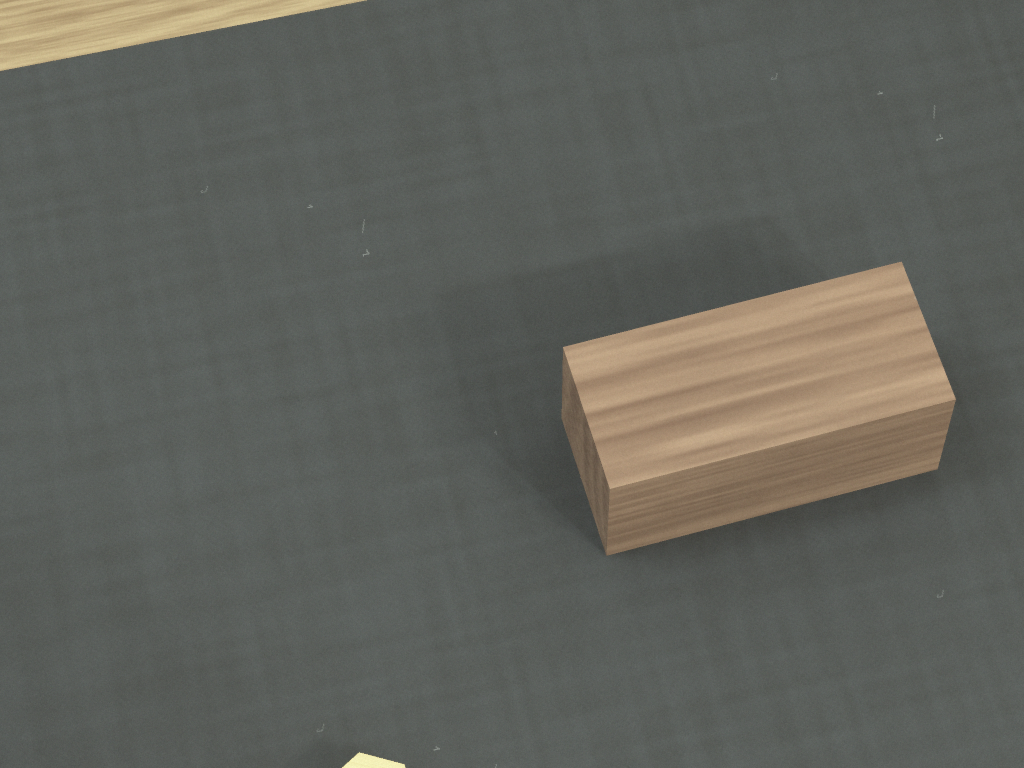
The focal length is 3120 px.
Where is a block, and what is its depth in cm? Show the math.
Location: (755, 407)
Endpoints: (573, 454), (939, 358)
Apparent size = √((939 - 573)² + (454 - 358)²) = 378 px
Physical size ≈ 9.3 cm
Distance from the camera = focal length × physical size / apparent size = 3120 × 9.3 / 378 = 76.8 cm
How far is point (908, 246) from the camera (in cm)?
80.8
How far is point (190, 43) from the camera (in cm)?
83.8
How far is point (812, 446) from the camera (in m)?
0.74
